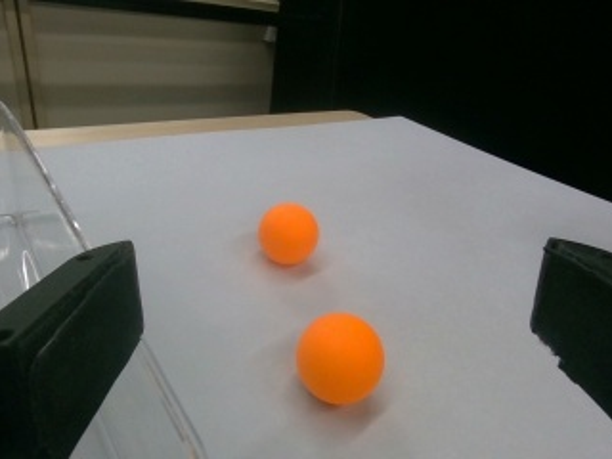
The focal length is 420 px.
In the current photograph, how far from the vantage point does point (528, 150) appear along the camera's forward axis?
0.902 m

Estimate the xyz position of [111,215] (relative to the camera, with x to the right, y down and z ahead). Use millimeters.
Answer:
(-138, -10, 291)

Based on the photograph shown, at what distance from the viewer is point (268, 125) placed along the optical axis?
579 millimetres

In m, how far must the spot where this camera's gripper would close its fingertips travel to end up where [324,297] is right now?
0.149

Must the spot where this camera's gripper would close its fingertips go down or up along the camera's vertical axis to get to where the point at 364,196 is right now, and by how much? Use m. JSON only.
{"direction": "up", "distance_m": 0.040}

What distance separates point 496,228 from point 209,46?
4.961ft

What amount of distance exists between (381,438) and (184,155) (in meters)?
0.310

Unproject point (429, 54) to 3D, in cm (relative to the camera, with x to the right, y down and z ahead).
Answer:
(32.1, -45.7, 108.9)

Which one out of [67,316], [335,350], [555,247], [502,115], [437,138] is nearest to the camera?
[67,316]

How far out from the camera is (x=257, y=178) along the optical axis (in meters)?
0.386

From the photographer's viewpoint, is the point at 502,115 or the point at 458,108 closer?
the point at 502,115

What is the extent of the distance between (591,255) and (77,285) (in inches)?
3.53

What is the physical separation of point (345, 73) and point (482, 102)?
0.547 meters

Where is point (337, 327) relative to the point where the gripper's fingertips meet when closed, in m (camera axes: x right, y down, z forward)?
(0.007, 0.035, 0.068)

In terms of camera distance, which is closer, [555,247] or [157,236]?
[555,247]

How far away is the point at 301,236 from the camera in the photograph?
0.856ft

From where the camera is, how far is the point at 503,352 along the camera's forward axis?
0.246 meters

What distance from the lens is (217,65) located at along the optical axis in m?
1.663

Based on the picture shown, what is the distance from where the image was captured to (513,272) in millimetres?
329

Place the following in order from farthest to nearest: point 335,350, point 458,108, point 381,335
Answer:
point 458,108 > point 381,335 > point 335,350

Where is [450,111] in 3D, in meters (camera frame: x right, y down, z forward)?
(0.363, -0.297, 1.054)

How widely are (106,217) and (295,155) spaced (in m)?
0.223

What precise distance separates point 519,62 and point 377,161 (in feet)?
2.032

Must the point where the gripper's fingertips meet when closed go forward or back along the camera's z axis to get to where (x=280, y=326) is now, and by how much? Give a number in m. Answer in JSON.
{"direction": "forward", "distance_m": 0.116}

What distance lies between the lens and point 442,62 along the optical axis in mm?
1055

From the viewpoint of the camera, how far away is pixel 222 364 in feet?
0.658

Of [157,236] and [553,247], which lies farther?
[157,236]
